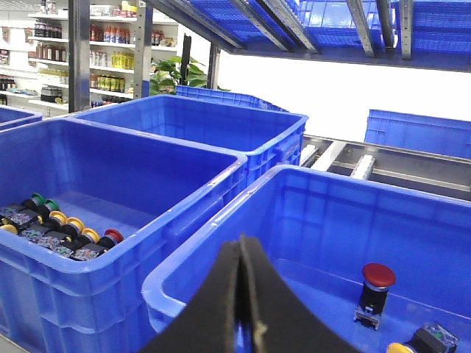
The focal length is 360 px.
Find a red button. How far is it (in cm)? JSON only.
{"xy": [377, 273], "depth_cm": 44.5}
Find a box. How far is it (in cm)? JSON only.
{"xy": [267, 126], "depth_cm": 88.3}
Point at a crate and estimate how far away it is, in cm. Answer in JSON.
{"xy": [154, 187], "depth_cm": 66.4}
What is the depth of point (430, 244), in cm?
47.0
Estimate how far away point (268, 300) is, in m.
0.078
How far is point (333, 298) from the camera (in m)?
0.510
